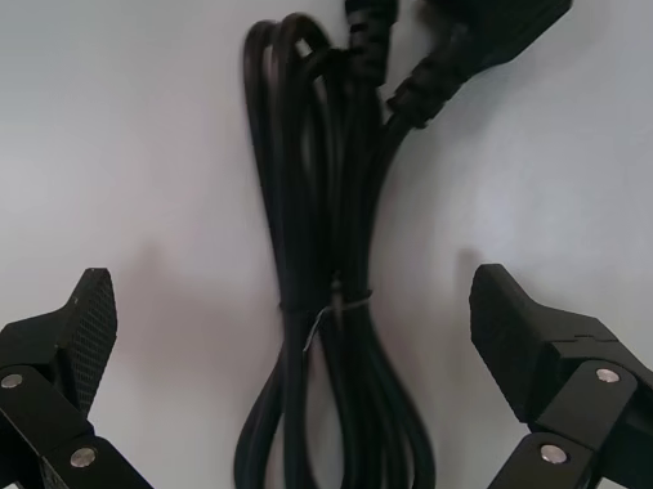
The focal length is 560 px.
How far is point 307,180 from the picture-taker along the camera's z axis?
0.16 m

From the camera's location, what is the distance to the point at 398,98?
6.15 inches

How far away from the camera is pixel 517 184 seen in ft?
0.58

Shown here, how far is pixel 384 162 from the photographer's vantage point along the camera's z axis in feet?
0.53

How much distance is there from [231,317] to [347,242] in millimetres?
51

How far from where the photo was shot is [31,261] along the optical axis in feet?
0.60

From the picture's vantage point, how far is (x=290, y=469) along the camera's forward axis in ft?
0.56

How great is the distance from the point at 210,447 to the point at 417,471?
6.9 centimetres

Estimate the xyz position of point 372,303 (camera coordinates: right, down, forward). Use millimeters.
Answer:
(14, 19, 182)

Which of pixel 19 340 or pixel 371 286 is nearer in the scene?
pixel 19 340

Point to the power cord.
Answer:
(327, 197)

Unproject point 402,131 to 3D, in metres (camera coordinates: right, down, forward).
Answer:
(0.021, -0.031, 0.161)

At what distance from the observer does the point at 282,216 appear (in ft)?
0.52

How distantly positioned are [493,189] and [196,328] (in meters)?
0.10

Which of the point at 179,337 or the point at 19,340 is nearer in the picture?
the point at 19,340

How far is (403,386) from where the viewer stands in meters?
0.17

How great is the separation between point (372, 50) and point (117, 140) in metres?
0.09
